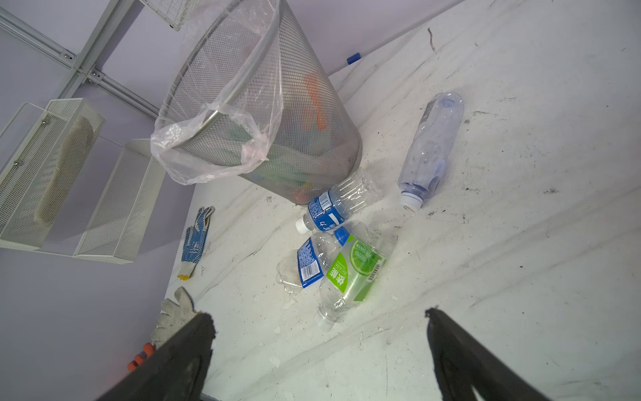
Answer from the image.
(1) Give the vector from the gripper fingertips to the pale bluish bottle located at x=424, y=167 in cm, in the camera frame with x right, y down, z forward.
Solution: (16.1, -8.7, 24.1)
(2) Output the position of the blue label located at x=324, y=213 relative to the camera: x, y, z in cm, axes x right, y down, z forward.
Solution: (1.3, 3.2, 39.4)
